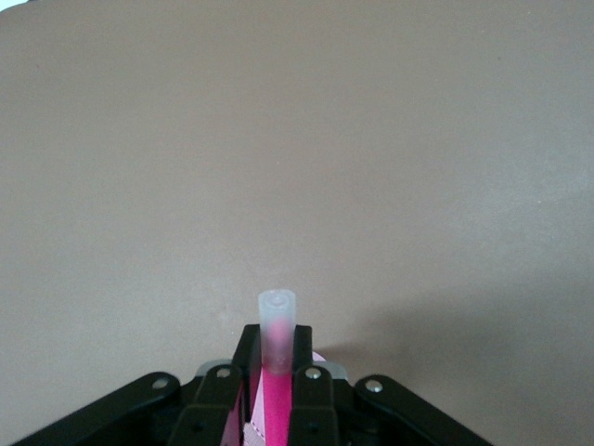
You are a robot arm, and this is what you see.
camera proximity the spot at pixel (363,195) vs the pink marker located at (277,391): the pink marker located at (277,391)
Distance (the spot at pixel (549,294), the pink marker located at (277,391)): 25.8 cm
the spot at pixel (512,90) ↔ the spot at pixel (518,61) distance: 3.1 cm
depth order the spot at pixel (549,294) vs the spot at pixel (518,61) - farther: the spot at pixel (518,61)
